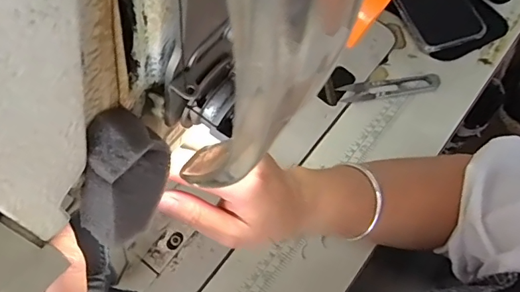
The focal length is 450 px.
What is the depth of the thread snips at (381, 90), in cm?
51.4
